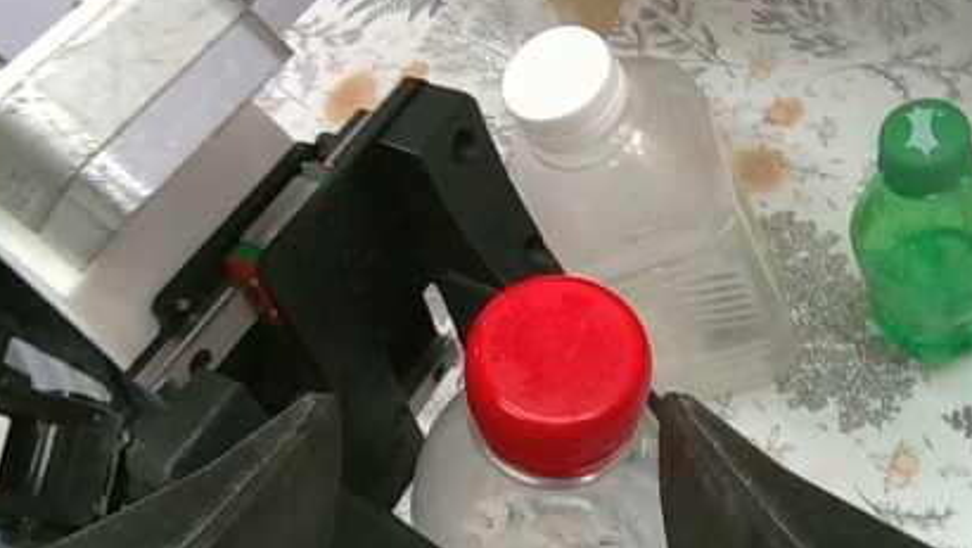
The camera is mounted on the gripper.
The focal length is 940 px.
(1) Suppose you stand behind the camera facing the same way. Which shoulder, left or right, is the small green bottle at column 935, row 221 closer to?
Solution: right
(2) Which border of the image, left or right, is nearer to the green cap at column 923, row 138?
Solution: right
